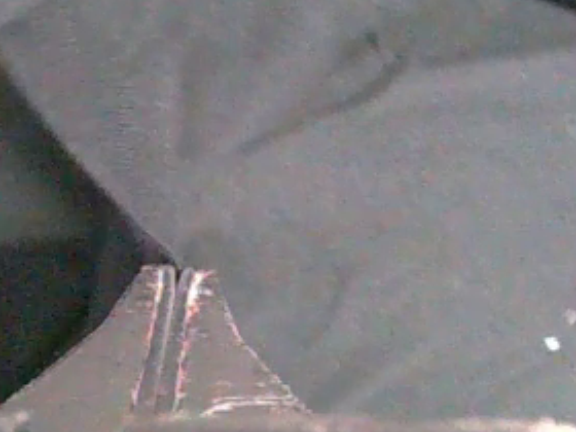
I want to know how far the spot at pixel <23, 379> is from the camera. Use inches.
8
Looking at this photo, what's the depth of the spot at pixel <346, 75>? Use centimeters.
22
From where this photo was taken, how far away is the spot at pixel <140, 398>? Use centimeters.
8
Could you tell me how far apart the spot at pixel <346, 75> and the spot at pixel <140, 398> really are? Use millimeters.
147
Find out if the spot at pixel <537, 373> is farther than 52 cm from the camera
No.
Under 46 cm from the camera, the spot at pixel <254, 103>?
Yes.
